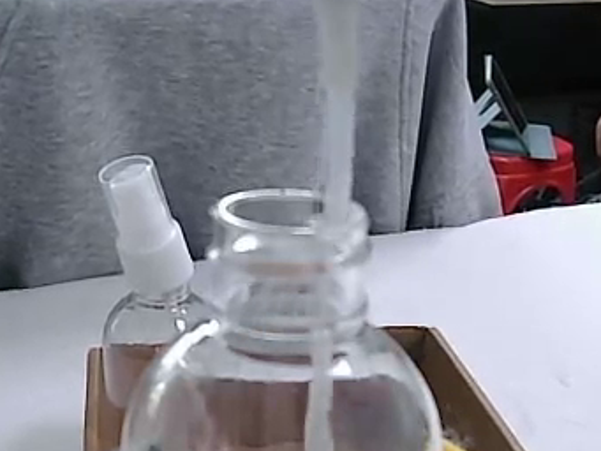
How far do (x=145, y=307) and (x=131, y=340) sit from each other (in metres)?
0.01

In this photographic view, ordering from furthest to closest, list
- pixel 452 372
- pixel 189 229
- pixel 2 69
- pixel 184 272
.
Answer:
pixel 189 229, pixel 2 69, pixel 452 372, pixel 184 272

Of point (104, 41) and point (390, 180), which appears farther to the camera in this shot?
point (390, 180)

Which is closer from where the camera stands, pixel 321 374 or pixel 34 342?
pixel 321 374

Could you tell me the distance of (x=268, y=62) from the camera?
45.9 cm

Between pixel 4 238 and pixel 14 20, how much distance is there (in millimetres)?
123

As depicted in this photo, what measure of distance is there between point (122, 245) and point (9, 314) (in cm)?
23.6

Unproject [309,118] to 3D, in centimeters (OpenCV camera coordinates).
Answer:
(0.5, -6.3, 48.5)

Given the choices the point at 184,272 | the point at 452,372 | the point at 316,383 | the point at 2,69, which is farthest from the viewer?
the point at 2,69

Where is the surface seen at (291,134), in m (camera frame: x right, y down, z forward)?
(-0.006, -0.054, 0.486)

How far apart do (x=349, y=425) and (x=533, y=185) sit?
1581mm

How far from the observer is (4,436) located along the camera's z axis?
0.36 meters

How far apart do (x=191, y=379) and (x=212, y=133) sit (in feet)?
1.23

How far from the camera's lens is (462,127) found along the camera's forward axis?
550 mm

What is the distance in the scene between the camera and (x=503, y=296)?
0.50m

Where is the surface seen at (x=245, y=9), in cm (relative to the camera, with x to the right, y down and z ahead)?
(-3.0, -11.6, 44.2)

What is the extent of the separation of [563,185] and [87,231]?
52.22 inches

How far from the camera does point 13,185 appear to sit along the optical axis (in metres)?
0.43

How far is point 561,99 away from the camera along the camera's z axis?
202.4 centimetres

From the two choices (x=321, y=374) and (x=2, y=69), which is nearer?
(x=321, y=374)

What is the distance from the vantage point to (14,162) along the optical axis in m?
0.43

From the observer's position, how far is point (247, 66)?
456 mm

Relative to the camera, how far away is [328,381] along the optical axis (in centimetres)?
9.6
